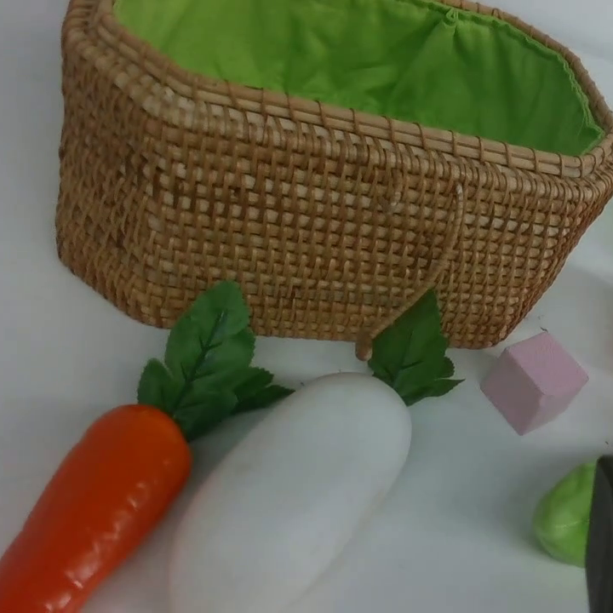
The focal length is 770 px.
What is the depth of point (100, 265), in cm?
34.7
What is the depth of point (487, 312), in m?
0.41
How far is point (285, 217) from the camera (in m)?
0.33
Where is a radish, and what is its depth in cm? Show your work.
Position in the image: (296, 486)
Endpoints: (227, 455), (343, 548)
Size in the image = √((343 − 227)² + (548 − 455)²) = 149 px
Real size ≈ 5.5 cm
Depth = focal length × real size ÷ size in the image = 770 × 5.5 ÷ 149 = 28.4 cm
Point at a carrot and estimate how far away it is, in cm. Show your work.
Position in the image: (115, 486)
Endpoints: (83, 435), (169, 508)
Size in the image = √((169 − 83)² + (508 − 435)²) = 113 px
Real size ≈ 4.0 cm
Depth = focal length × real size ÷ size in the image = 770 × 4.0 ÷ 113 = 27.3 cm
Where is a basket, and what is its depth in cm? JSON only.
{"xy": [334, 205], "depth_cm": 33.0}
